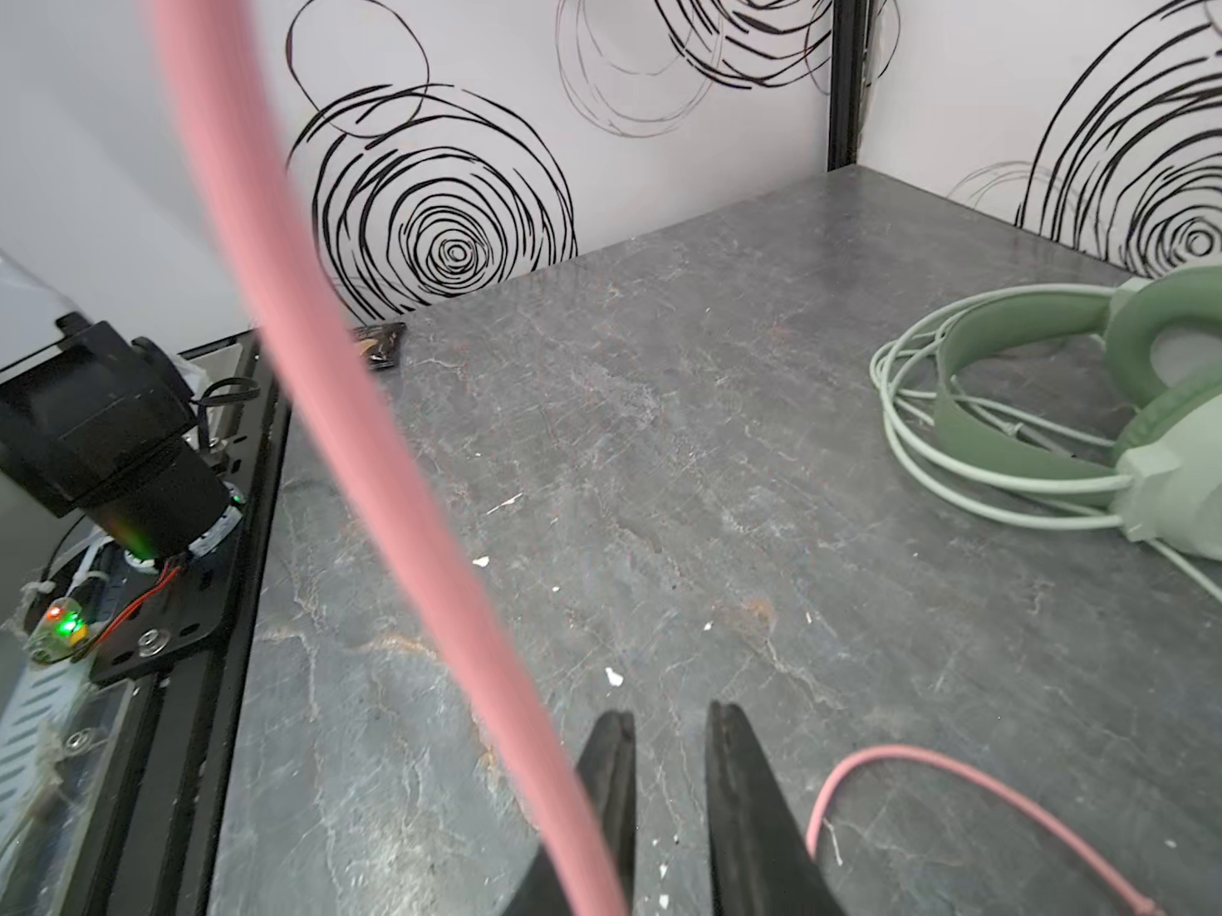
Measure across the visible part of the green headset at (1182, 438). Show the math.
Physical span ≈ 15.8 cm
Edges: (1156, 279), (1206, 585)
Apparent span = √((1206 − 1156)² + (585 − 279)²) = 310 px
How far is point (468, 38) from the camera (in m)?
0.571
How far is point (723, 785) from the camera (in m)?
0.073
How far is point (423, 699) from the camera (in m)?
0.289
